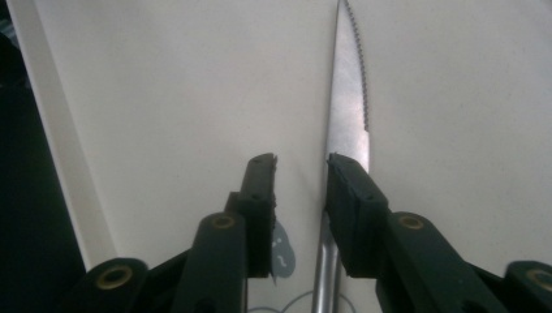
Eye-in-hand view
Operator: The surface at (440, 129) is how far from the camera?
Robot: 135 mm
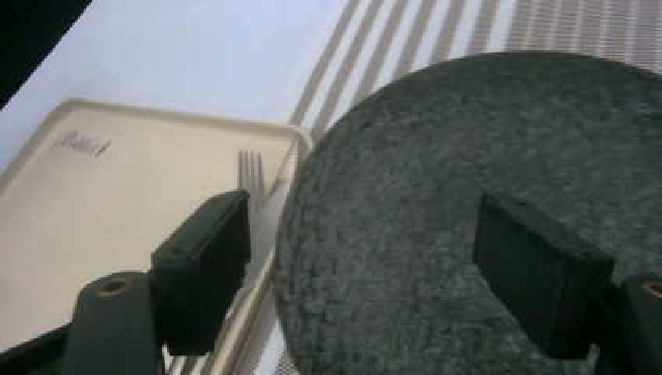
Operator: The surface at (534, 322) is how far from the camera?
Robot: 73 mm
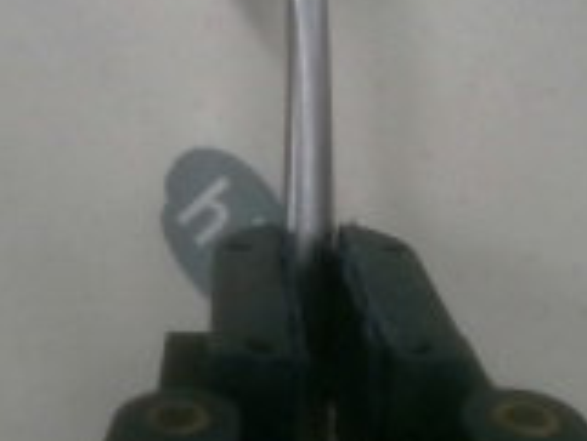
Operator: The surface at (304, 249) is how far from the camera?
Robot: 96 mm
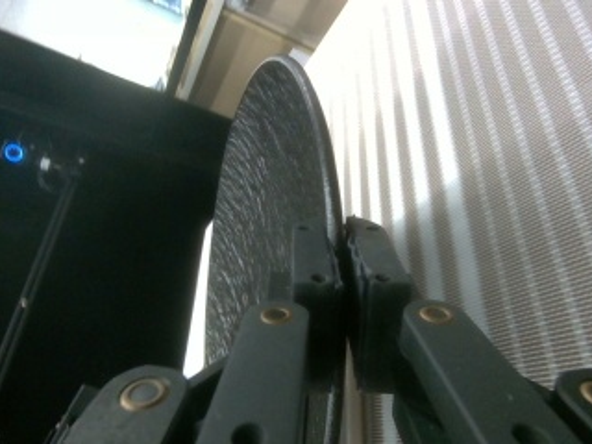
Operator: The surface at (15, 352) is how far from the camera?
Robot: 1318 mm
